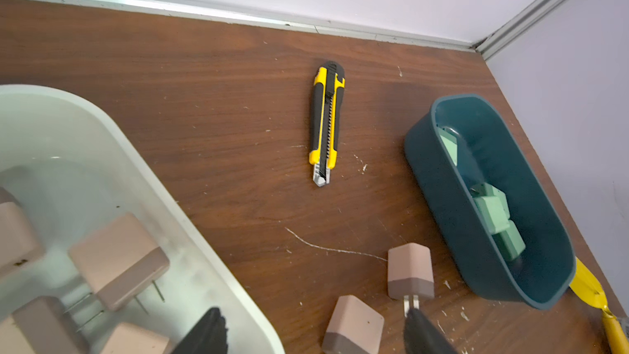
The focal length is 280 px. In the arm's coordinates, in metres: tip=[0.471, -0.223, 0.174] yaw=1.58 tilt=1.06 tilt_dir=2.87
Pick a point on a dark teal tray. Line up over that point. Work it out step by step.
Dark teal tray: pixel (471, 263)
Going straight down, the gripper lands at: (242, 320)
Error right in the picture ≈ 0.263 m
Error up in the picture ≈ 0.055 m
Picture right, in the arm's axes = (cos(yaw), sin(yaw)) = (cos(1.58), sin(1.58)) = (-0.009, 1.000)
Picture up, in the arm's axes = (-sin(yaw), cos(yaw)) = (-1.000, -0.009)
Move = error right × picture right + error up × picture up = 0.263 × (-0.009, 1.000) + 0.055 × (-1.000, -0.009) = (-0.057, 0.263) m
New position = tip + move = (0.471, -0.223) + (-0.057, 0.263) = (0.414, 0.040) m
Length of the move = √((-0.057)² + 0.263²) = 0.269 m
Lined up before the move (within 0.02 m)? 0.269 ≥ 0.02, so no
